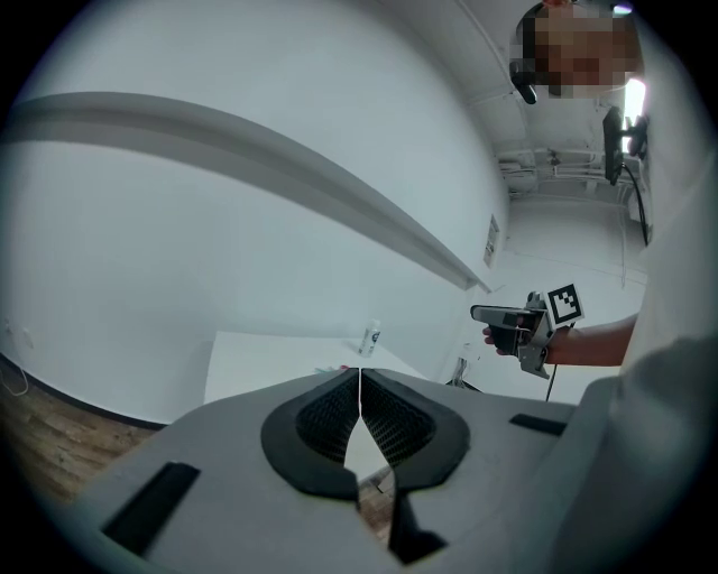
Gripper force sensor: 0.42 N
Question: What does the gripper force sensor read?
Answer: The gripper force sensor reads 0.42 N.

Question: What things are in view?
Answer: A white table with a can-like container on it, a gripper with black jaws, a person holding a device with a square marker, white walls and a wood-look floor.

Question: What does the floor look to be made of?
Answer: Wood or wood-look planks

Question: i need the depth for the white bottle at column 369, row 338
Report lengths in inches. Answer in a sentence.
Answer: The white bottle at column 369, row 338 sits 29 inches from the camera.

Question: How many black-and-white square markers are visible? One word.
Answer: One

